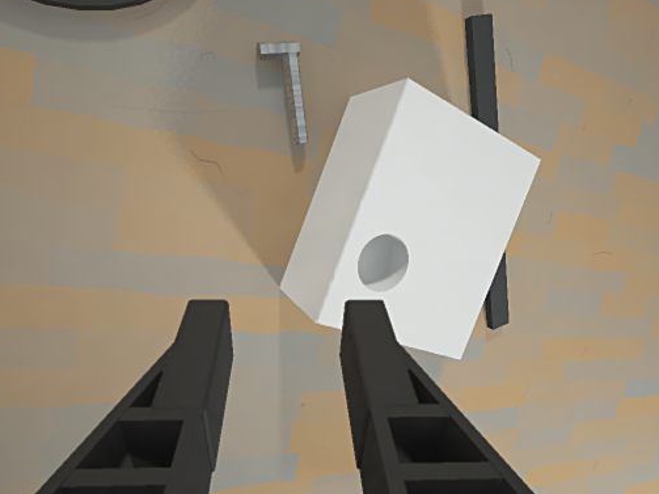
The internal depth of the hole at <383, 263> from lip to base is 10 millimeters.
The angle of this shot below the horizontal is 62°.
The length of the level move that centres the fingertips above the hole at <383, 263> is 39 millimeters.
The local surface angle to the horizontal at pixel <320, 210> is 90°.
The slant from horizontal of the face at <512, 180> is 0°.
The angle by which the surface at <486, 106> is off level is 0°.
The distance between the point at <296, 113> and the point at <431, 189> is 53 millimeters.
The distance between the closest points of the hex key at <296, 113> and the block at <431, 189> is 10 millimeters.
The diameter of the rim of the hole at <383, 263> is 19 millimeters.
